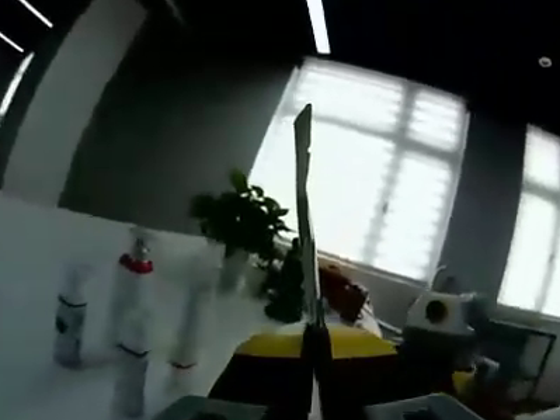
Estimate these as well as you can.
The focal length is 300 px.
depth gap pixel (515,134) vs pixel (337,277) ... 3.2 feet.
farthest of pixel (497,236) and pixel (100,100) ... Pixel (100,100).
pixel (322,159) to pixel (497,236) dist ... 5.5 feet.
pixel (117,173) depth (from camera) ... 9.1 feet.
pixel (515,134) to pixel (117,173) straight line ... 13.1 feet.
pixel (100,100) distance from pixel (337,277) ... 8.9 feet.
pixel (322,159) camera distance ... 8.1 feet.
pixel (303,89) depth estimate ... 8.6 feet.
